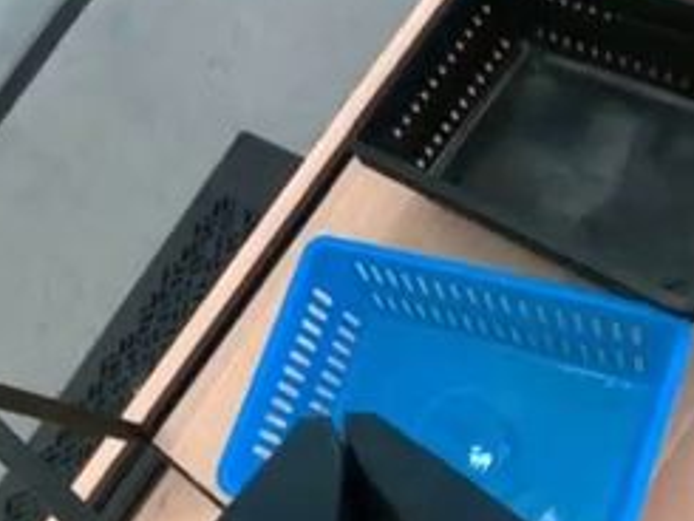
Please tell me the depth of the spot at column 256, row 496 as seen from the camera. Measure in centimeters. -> About 8.0 centimeters.
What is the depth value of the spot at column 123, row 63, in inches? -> Approximately 72.7 inches.
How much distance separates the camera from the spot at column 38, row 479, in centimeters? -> The camera is 30.7 centimeters from the spot at column 38, row 479.
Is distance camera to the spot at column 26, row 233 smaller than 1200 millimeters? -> no
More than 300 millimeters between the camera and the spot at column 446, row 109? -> yes
